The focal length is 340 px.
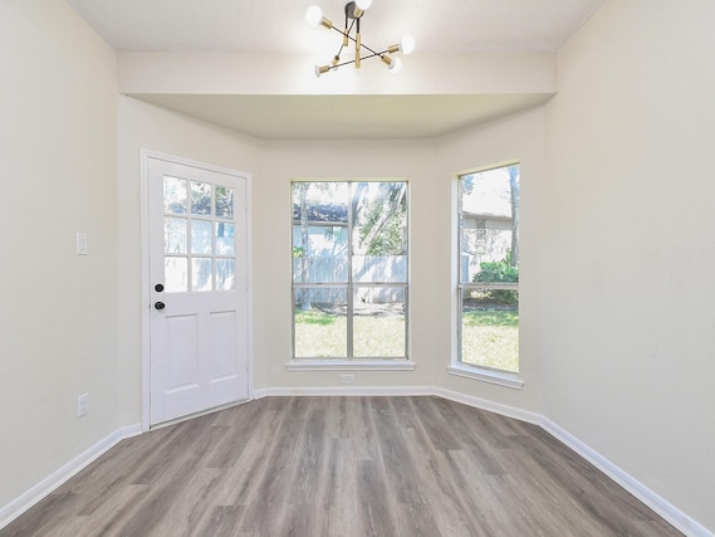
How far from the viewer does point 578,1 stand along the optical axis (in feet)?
6.85

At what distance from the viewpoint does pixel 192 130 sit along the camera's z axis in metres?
2.82

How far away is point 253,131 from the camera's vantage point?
311 centimetres

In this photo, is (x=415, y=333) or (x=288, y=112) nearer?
(x=288, y=112)

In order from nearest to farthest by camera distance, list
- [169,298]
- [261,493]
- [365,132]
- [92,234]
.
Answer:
[261,493] < [92,234] < [169,298] < [365,132]

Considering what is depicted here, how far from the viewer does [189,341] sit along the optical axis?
9.16ft

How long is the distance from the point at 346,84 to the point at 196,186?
58.2 inches

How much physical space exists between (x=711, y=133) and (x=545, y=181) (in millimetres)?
1192

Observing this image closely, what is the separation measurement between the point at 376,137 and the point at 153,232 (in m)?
2.12

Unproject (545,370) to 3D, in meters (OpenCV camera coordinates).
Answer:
(1.45, 0.78, 2.66)

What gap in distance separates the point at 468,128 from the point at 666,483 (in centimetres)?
275

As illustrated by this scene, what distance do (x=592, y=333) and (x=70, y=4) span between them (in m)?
3.81

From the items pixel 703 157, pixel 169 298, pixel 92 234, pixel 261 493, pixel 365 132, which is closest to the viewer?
pixel 703 157

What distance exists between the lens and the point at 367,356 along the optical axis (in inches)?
136

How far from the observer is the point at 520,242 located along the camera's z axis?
286 centimetres

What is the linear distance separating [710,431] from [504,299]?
5.29ft

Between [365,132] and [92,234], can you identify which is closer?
[92,234]

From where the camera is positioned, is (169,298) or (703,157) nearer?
(703,157)

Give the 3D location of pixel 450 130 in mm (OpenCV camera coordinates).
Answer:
(850, -1267, 3150)

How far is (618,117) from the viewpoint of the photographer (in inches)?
77.9

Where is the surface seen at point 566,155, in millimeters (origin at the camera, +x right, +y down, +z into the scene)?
(1474, -800, 2446)

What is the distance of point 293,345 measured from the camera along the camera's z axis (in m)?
3.45

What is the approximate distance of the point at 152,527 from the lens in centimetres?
158
